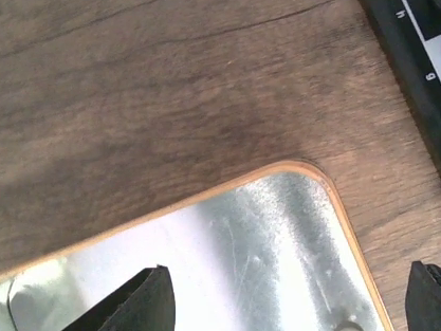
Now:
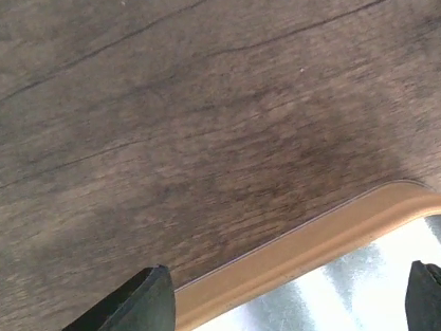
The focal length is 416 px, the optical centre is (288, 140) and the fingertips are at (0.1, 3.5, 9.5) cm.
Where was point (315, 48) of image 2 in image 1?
[242, 45]
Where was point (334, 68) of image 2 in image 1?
[256, 63]
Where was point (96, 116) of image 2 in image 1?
[62, 83]
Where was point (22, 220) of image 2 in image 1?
out of view
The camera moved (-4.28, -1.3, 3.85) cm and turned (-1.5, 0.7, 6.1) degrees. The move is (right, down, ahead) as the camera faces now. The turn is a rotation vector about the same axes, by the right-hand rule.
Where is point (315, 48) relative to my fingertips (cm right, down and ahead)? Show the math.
In image 1: (242, 45)
Lens distortion: small
With the camera's turn undone = (242, 45) rotated by (1.5, -0.7, -6.1) degrees = (226, 39)
Disparity in x = 226 - 315 = -89 px
Pixels from centre = 226 - 288 = -62 px
Depth = (focal length * move right - pixels from centre * move ahead) / disparity = (416 * (-4.28) - (-62) * 3.85) / (-89) = (-1780.48 - (-238.7)) / (-89) = -1541.78 / (-89) = 17.3 cm
Right of the camera = (x - centre x) * depth / focal length = (315 - 288) * 17.3 / 416 = 1.1 cm
Down from the camera = (y - centre y) * depth / focal length = (48 - 140) * 17.3 / 416 = -3.8 cm
From the fingertips = (right, down, depth) - fingertips = (1.1, -3.8, 17.3) - (0.1, 3.5, 9.5) = (1.0, -7.3, 7.8) cm
If I closed now, would that point be between the fingertips? no
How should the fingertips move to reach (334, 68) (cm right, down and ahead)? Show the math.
In image 1: (256, 63)
Lens distortion: small
With the camera's turn undone = (256, 63) rotated by (1.5, -0.7, -6.1) degrees = (242, 56)
Disparity in x = 242 - 334 = -92 px
Pixels from centre = 242 - 288 = -46 px
Depth = (focal length * move right - pixels from centre * move ahead) / disparity = (416 * (-4.28) - (-46) * 3.85) / (-92) = (-1780.48 - (-177.1)) / (-92) = -1603.38 / (-92) = 17.4 cm
Right of the camera = (x - centre x) * depth / focal length = (334 - 288) * 17.4 / 416 = 1.9 cm
Down from the camera = (y - centre y) * depth / focal length = (68 - 140) * 17.4 / 416 = -3.0 cm
From the fingertips = (right, down, depth) - fingertips = (1.9, -3.0, 17.4) - (0.1, 3.5, 9.5) = (1.8, -6.5, 7.9) cm
If I closed now, would that point be between the fingertips? no
